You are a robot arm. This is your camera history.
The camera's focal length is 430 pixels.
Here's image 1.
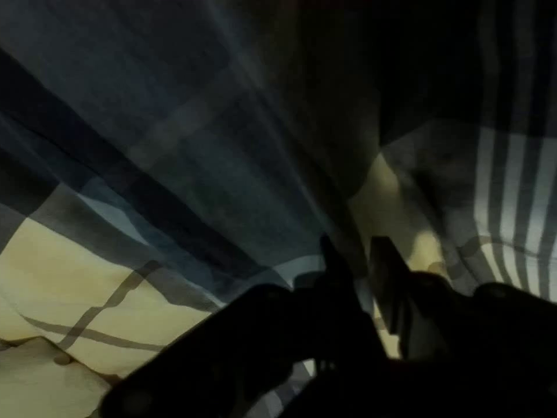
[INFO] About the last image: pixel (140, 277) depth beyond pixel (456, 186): 11.1 cm.
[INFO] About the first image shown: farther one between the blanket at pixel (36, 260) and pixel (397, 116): The blanket at pixel (36, 260).
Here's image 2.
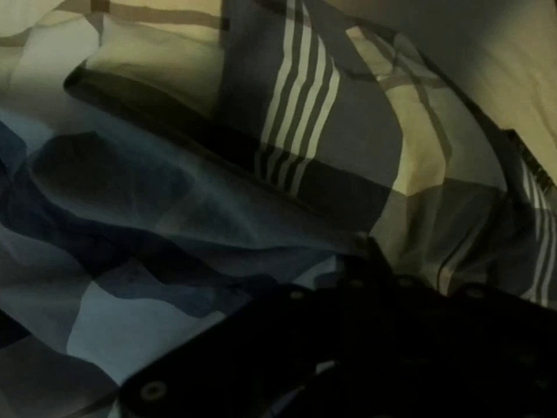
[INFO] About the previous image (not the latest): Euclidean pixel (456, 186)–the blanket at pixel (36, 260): 24.1 cm.
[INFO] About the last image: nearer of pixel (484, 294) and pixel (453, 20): Pixel (484, 294).
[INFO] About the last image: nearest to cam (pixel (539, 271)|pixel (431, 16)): Pixel (539, 271).
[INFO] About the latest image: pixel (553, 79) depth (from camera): 46.4 cm.
